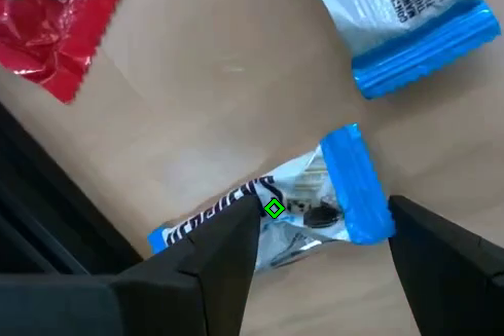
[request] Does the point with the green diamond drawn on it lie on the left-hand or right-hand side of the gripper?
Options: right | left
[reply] left
